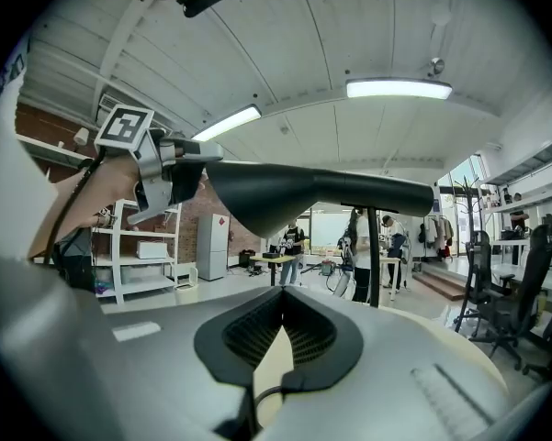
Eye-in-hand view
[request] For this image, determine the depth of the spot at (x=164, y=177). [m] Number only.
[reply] 0.154
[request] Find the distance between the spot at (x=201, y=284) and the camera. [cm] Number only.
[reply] 227.9
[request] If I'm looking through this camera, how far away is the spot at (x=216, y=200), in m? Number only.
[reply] 3.333
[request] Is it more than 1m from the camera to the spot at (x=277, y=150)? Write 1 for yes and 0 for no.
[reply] 1
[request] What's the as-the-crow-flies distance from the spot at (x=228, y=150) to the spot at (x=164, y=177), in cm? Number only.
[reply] 287.8
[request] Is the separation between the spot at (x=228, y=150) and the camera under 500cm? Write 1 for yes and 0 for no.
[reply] 1
